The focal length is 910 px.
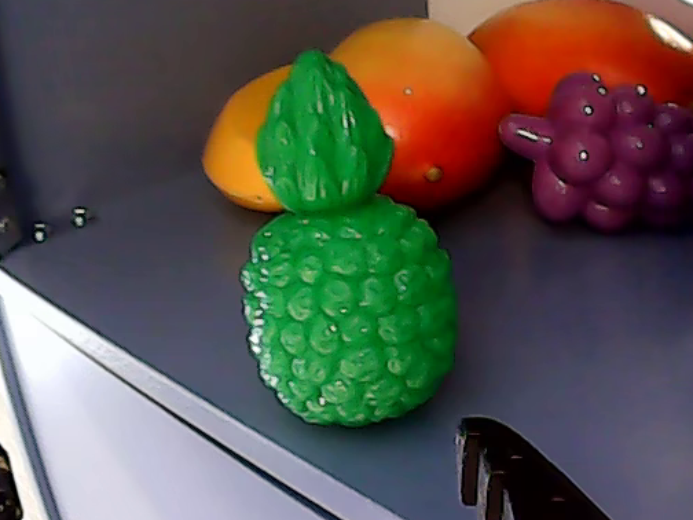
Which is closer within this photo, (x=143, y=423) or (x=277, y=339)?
(x=277, y=339)

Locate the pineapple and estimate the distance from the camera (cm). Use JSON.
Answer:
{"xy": [345, 306], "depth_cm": 16.6}

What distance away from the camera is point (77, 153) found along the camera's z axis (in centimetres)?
32.1

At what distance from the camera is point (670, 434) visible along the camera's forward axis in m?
0.176

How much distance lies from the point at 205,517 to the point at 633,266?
0.137 meters

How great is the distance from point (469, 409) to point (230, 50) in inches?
8.33

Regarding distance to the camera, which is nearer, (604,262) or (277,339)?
(277,339)

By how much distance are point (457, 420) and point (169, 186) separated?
0.192 metres

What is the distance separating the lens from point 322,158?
16.7 centimetres

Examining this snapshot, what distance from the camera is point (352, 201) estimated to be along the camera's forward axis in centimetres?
17.2

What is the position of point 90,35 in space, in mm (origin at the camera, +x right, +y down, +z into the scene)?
(-89, -78, 311)

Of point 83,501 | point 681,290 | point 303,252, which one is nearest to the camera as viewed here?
point 303,252

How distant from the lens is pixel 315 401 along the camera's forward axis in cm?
17.6

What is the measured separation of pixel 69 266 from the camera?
0.288 m

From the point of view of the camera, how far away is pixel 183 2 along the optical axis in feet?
1.091

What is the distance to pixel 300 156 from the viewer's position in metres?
0.168

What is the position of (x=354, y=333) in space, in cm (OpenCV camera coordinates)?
(0.1, 1.4, 16.7)

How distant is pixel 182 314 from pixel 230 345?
2.6 centimetres
